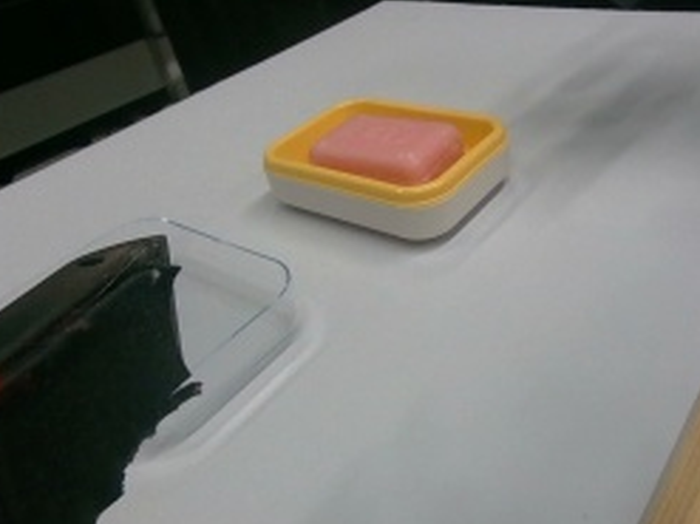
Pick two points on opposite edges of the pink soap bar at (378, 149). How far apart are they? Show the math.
Physical span ≈ 8.2 cm
Endpoints: (316, 144), (458, 156)
Span in pixels = √((458 - 316)² + (156 - 144)²) = 143 px
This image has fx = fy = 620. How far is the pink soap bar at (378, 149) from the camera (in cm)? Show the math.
Depth = focal length × physical span / span in pixels = 620 × 8.2 / 143 = 35.6 cm
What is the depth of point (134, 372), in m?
0.077
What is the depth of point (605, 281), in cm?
28.5
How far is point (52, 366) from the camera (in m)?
0.062
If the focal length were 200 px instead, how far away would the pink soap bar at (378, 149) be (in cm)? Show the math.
Depth = focal length × physical span / span in pixels = 200 × 8.2 / 143 = 11.5 cm
